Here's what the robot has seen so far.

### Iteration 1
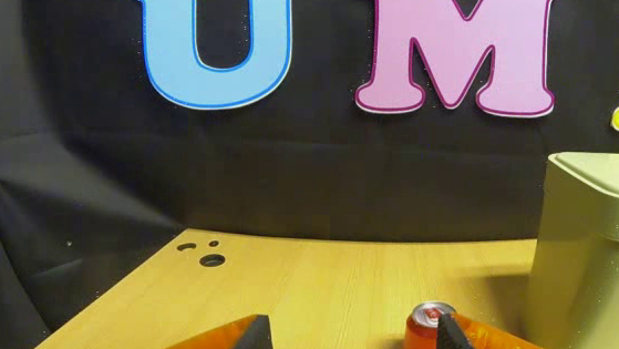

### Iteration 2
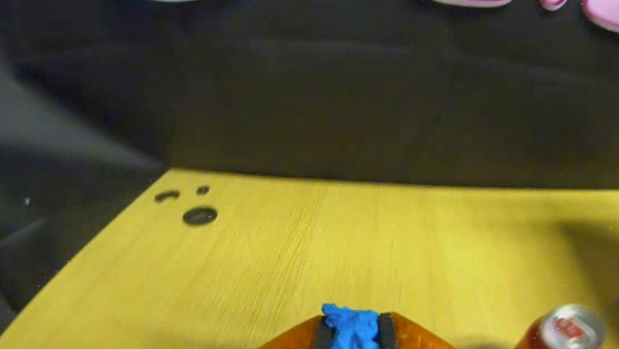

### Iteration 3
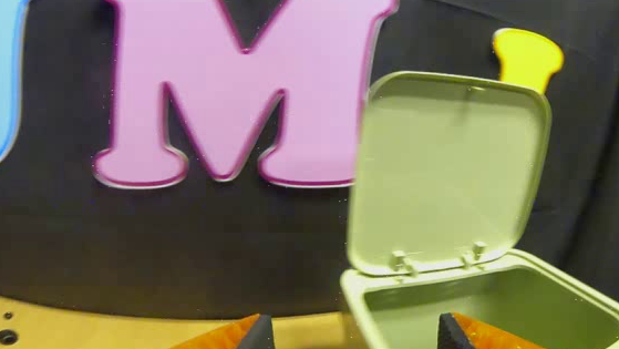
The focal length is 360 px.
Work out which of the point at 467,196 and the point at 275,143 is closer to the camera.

the point at 467,196

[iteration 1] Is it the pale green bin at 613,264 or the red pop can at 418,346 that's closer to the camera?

the pale green bin

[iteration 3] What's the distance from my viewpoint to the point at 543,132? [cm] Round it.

~29 centimetres

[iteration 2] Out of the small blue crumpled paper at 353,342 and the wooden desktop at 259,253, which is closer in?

the small blue crumpled paper

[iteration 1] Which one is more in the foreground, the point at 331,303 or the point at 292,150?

the point at 331,303

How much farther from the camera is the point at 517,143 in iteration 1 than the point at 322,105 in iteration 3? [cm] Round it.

15 centimetres

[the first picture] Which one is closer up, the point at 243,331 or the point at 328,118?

the point at 243,331

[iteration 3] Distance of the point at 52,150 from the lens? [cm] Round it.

~37 centimetres

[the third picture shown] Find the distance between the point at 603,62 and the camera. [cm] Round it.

~52 centimetres

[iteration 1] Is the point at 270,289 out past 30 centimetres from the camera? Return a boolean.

true

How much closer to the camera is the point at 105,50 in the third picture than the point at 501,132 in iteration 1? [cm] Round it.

21 centimetres

